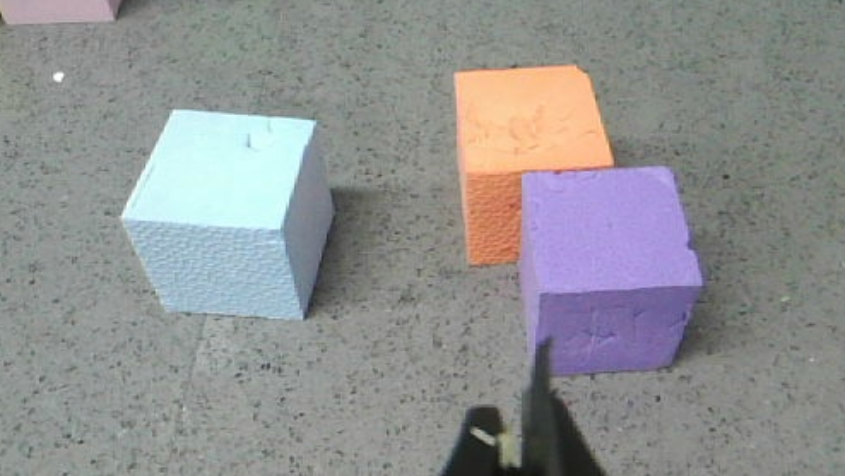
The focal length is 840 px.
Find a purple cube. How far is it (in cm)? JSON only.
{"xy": [608, 261], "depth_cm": 30.4}
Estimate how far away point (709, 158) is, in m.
0.42
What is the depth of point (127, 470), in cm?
31.3
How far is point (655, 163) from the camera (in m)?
0.42
